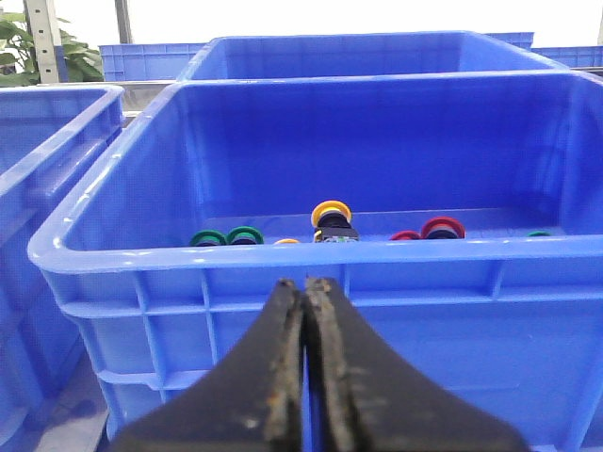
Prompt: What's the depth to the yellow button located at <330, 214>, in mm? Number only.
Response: 431

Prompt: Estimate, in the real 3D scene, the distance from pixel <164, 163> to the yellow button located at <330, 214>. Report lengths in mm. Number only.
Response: 154

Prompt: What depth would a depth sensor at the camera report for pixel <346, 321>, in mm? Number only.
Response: 89

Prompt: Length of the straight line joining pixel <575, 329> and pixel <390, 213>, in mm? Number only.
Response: 316

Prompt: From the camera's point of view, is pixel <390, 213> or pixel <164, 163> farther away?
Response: pixel <390, 213>

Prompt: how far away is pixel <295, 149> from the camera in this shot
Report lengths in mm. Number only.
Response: 501

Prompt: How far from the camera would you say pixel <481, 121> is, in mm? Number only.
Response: 497

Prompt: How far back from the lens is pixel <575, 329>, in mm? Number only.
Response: 231

